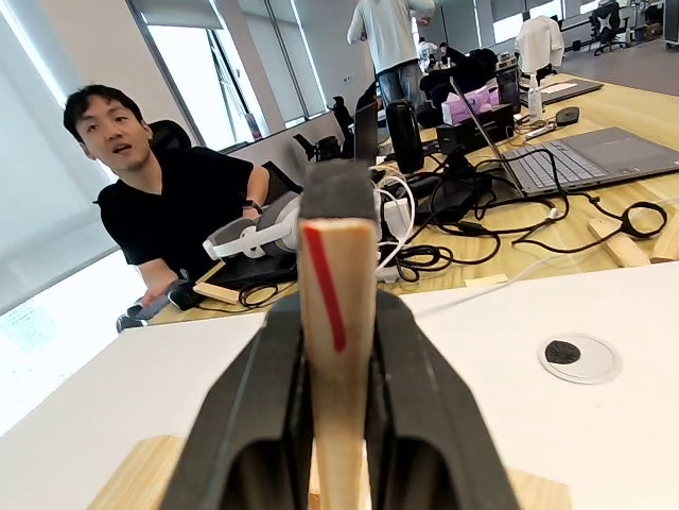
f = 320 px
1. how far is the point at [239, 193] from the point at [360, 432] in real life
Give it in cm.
Around 113.3 centimeters.
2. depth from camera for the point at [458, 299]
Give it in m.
Approximately 0.397 meters.
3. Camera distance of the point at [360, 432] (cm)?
That's 7.7 centimeters.
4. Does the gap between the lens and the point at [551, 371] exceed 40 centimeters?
No.
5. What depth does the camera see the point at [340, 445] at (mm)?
The camera is 79 millimeters from the point at [340, 445].
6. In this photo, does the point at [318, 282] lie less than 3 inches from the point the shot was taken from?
Yes.
